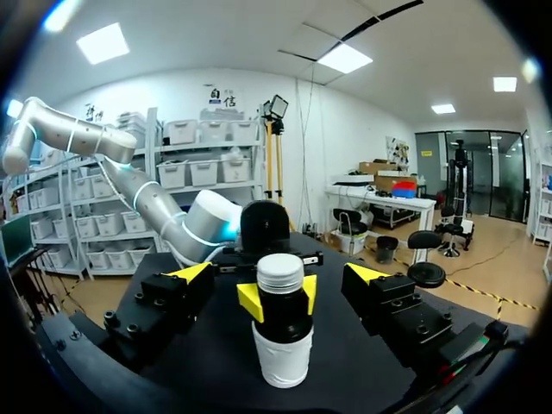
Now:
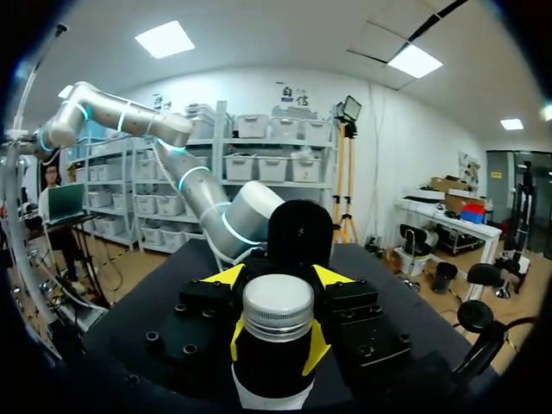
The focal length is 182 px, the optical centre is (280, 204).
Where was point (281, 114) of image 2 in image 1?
[209, 117]
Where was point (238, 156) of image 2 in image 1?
[170, 164]
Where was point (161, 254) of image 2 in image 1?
[112, 277]
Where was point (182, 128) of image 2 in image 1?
[128, 144]
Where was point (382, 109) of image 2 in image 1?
[308, 104]
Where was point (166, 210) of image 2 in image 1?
[107, 229]
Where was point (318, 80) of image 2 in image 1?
[246, 80]
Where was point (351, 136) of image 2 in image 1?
[278, 133]
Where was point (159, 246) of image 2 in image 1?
[108, 269]
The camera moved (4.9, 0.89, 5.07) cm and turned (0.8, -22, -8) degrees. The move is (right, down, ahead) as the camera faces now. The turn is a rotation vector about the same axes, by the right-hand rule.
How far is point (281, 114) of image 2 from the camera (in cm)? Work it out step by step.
Match in image 1: (209, 117)
Lens distortion: too large to triangulate
Depth by eye ≈ 208.9 cm
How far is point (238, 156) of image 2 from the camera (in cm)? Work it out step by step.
Match in image 1: (170, 164)
Lens distortion: too large to triangulate
Depth by eye ≈ 163.3 cm
